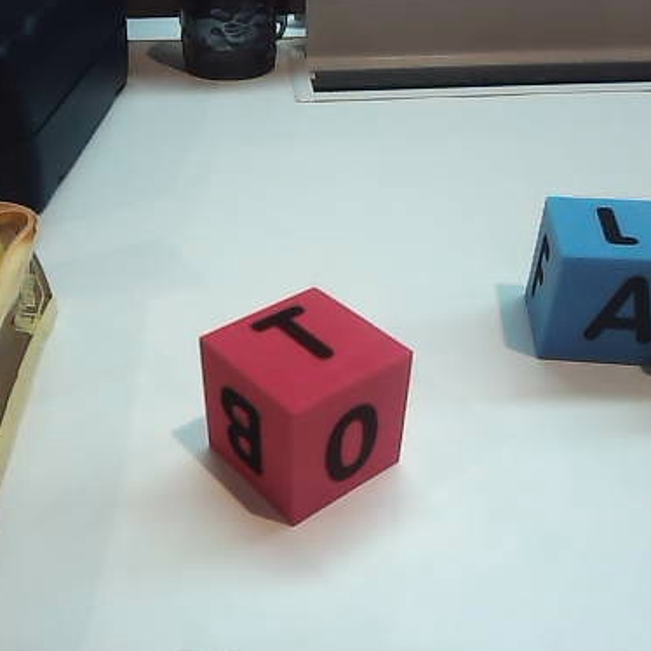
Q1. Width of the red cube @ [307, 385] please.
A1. 7.7 cm

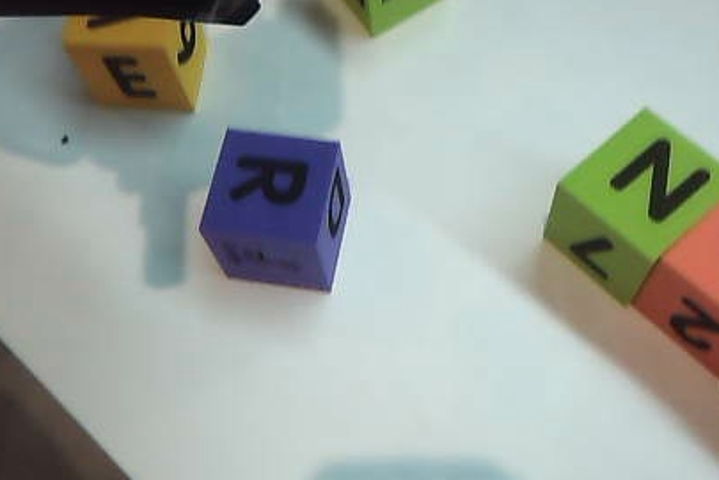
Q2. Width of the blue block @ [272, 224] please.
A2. 6.1 cm

